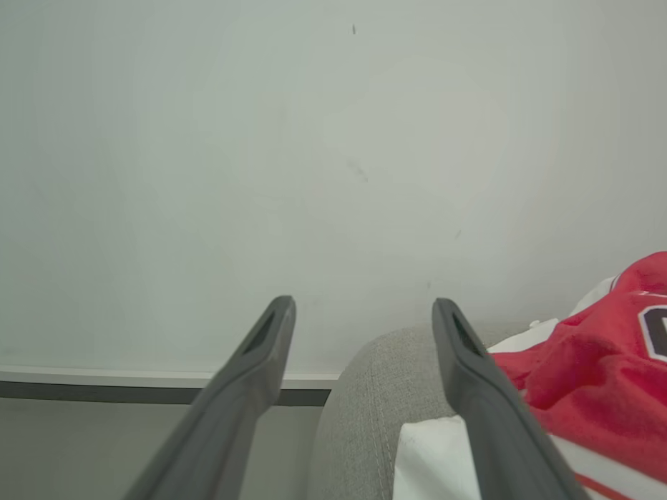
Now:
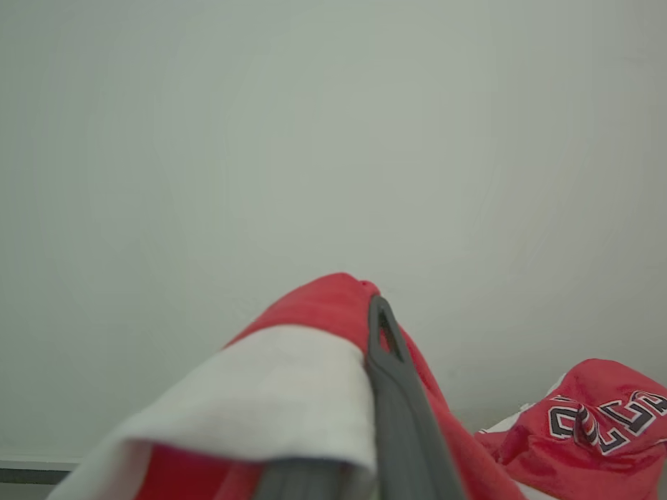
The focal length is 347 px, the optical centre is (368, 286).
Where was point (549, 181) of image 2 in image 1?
[583, 35]
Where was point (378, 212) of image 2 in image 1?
[344, 31]
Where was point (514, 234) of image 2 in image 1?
[523, 104]
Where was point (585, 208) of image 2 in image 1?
[617, 86]
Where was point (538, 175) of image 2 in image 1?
[572, 22]
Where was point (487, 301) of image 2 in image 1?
[471, 195]
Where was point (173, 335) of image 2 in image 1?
[30, 186]
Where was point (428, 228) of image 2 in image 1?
[413, 73]
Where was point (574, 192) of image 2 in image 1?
[610, 60]
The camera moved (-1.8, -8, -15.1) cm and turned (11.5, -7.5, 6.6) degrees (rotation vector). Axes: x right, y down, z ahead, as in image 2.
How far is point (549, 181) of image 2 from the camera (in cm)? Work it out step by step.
In image 1: (583, 35)
Lens distortion: too large to triangulate
Depth ≈ 58.9 cm
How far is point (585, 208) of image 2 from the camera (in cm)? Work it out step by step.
In image 1: (617, 86)
Lens distortion: too large to triangulate
Depth ≈ 60.1 cm
